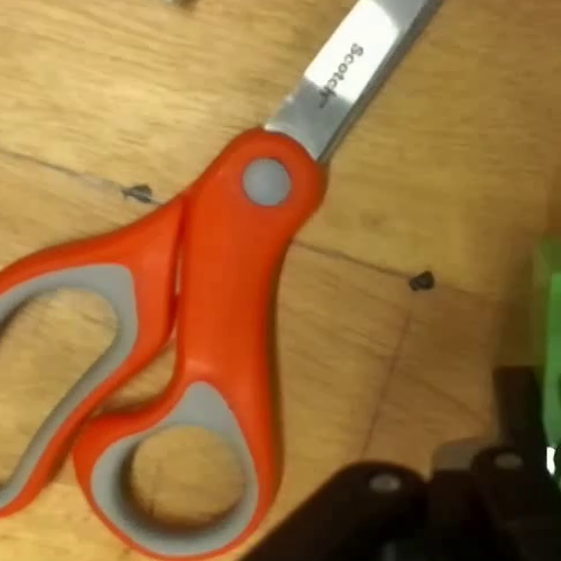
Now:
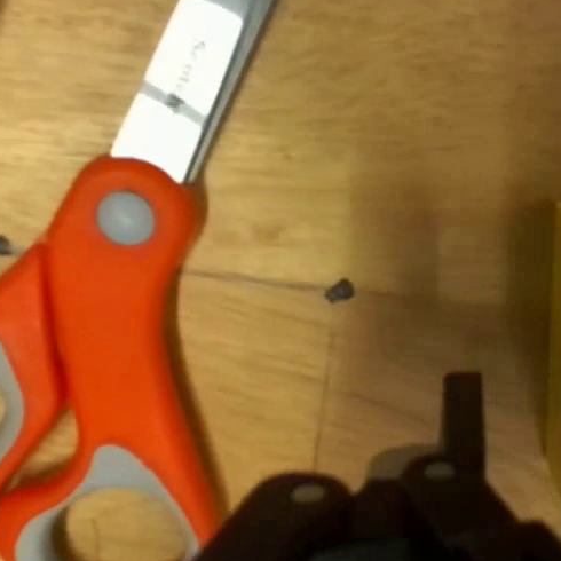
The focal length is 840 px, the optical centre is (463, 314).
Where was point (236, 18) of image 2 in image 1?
[390, 35]
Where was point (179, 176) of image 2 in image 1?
[315, 156]
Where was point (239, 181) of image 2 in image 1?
[358, 171]
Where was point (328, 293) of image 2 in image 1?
[411, 281]
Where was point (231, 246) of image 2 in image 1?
[339, 227]
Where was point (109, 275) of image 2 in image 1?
[239, 229]
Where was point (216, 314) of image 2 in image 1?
[312, 284]
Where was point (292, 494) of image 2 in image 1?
on the gripper
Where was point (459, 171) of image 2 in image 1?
[541, 194]
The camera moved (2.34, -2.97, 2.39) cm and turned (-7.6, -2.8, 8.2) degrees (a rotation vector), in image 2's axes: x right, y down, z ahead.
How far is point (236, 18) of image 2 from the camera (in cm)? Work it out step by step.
In image 1: (390, 35)
Lens distortion: small
Without the rotation = (390, 35) rotated by (7.6, 2.8, -8.2) degrees = (379, -82)
Disparity in x = 379 - 236 = 143 px
Pixels from centre = 379 - 463 = -84 px
Depth = (focal length * move right - pixels from centre * move ahead) / disparity = (840 * 2.34 - (-84) * 2.39) / 143 = (1965.6 - (-200.76)) / 143 = 2166.36 / 143 = 15.1 cm
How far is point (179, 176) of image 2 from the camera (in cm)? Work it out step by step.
In image 1: (315, 156)
Lens distortion: small
Without the rotation = (315, 156) rotated by (7.6, 2.8, -8.2) degrees = (323, 60)
Disparity in x = 323 - 179 = 144 px
Pixels from centre = 323 - 463 = -140 px
Depth = (focal length * move right - pixels from centre * move ahead) / disparity = (840 * 2.34 - (-140) * 2.39) / 144 = (1965.6 - (-334.6)) / 144 = 2300.2 / 144 = 16.0 cm
